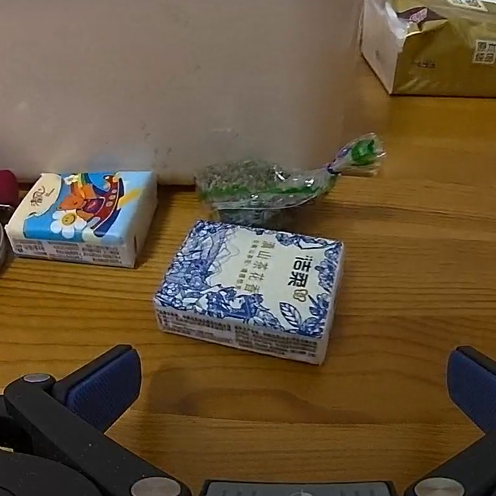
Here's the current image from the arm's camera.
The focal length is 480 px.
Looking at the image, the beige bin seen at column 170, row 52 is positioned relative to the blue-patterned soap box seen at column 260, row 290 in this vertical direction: up.
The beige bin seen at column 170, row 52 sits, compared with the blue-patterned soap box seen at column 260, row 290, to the left in the photo.
